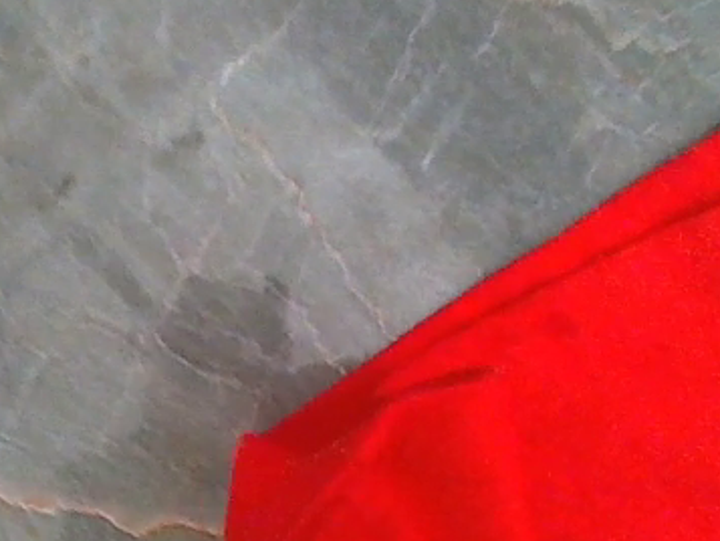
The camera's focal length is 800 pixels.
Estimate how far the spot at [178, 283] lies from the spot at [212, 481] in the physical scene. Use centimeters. Around 3.6 cm.
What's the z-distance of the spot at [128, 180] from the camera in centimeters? Around 13.9 cm.
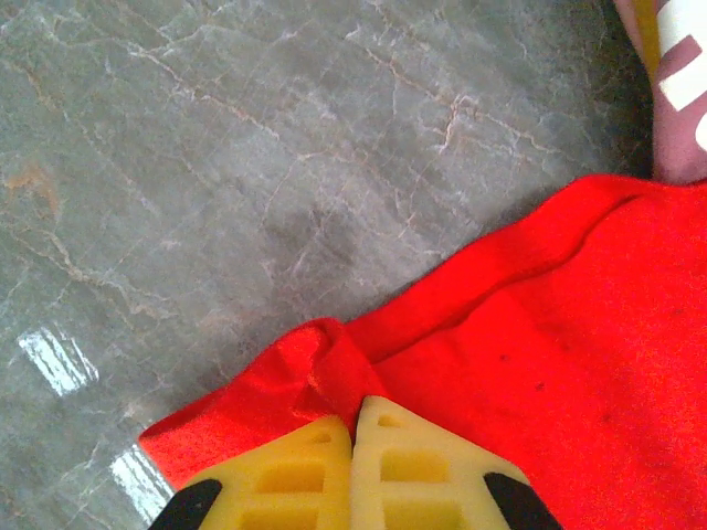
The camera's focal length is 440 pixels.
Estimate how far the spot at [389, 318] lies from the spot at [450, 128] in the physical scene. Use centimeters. Around 6.9 cm.
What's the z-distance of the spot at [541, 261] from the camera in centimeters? Around 14.9 cm.
